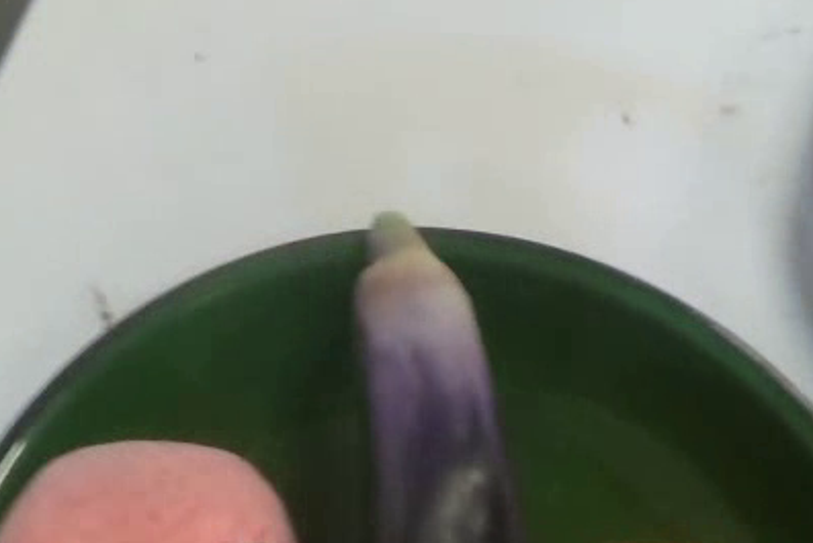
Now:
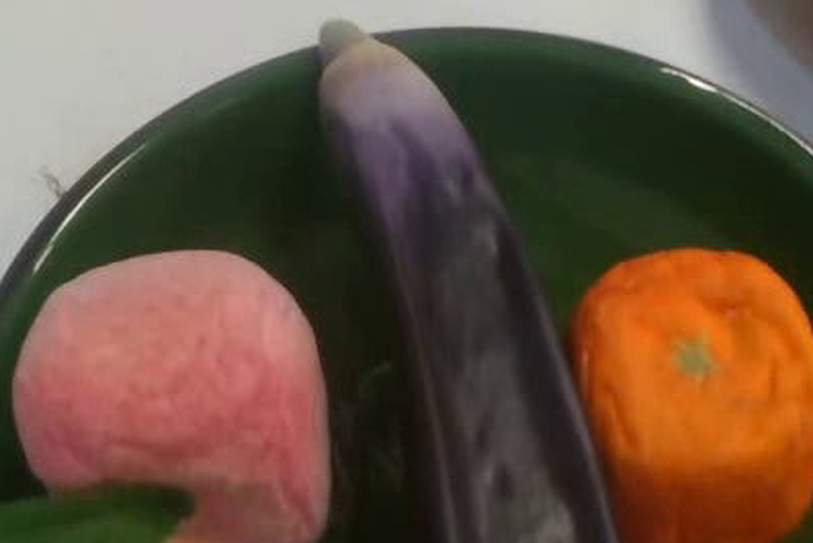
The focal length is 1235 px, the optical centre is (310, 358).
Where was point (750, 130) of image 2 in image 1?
[788, 416]
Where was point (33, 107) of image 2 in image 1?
[98, 219]
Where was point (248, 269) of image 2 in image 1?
[241, 479]
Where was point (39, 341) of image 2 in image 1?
[14, 529]
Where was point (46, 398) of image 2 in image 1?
out of view
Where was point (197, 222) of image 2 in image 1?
[221, 382]
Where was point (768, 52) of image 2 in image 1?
out of view
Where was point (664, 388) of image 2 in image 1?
out of view
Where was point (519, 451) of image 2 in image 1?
out of view
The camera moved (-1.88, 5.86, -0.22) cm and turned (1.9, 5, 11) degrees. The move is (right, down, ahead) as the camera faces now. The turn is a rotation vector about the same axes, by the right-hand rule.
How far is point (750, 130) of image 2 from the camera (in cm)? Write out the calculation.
Same point in image 1: (788, 416)
Lens distortion: small
Corrected for the turn = (788, 416) rotated by (-1.9, -5, -11) degrees = (675, 375)
Shift in y = 375 - 130 = 245 px
Pixels from centre = 375 - 358 = 17 px
Depth = (focal length · move down - pixels from centre · move ahead) / shift = (1235 · 5.86 - 17 · (-0.22)) / 245 = (7237.1 - (-3.74)) / 245 = 7240.84 / 245 = 29.6 cm
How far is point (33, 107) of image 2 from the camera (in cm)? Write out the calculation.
Same point in image 1: (98, 219)
Lens distortion: small
Corrected for the turn = (98, 219) rotated by (-1.9, -5, -11) degrees = (-33, 312)
Shift in y = 312 - 107 = 205 px
Pixels from centre = 312 - 358 = -46 px
Depth = (focal length · move down - pixels from centre · move ahead) / shift = (1235 · 5.86 - (-46) · (-0.22)) / 205 = (7237.1 - 10.12) / 205 = 7226.98 / 205 = 35.3 cm
